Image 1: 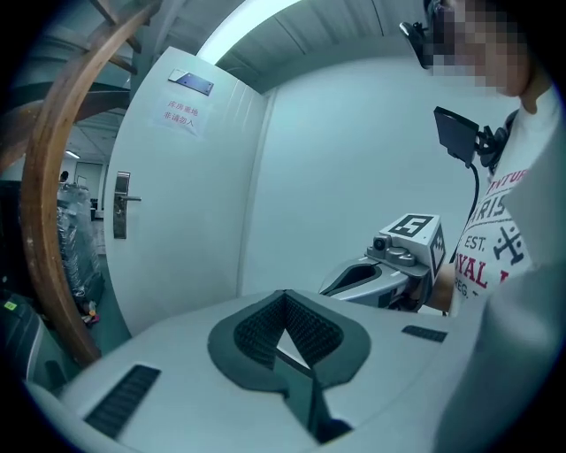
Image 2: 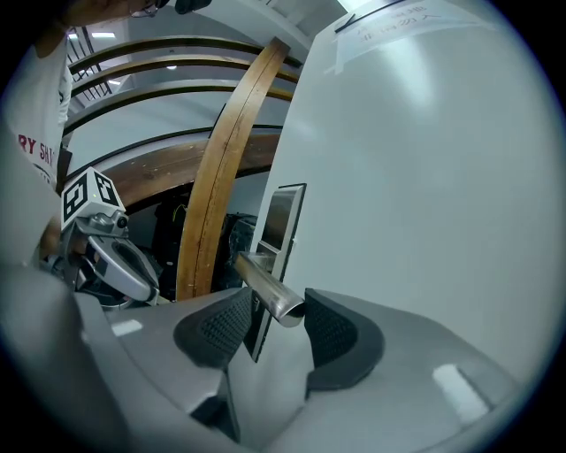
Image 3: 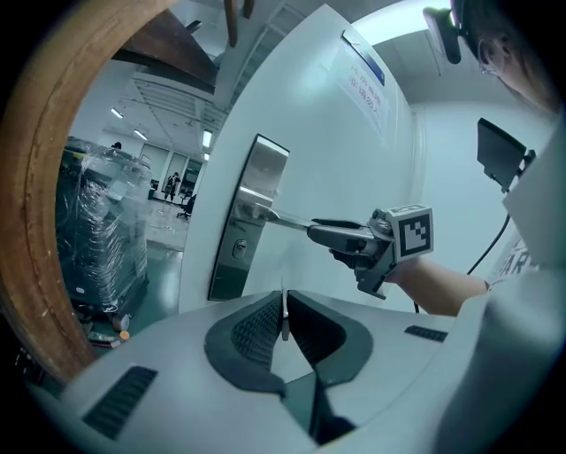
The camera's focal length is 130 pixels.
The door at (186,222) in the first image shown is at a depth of 71 centimetres.
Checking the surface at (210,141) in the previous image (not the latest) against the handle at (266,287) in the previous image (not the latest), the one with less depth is the handle at (266,287) in the previous image (not the latest).
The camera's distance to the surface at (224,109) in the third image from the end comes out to 70 centimetres.
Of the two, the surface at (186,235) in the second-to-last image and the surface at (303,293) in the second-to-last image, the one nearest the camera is the surface at (303,293) in the second-to-last image.
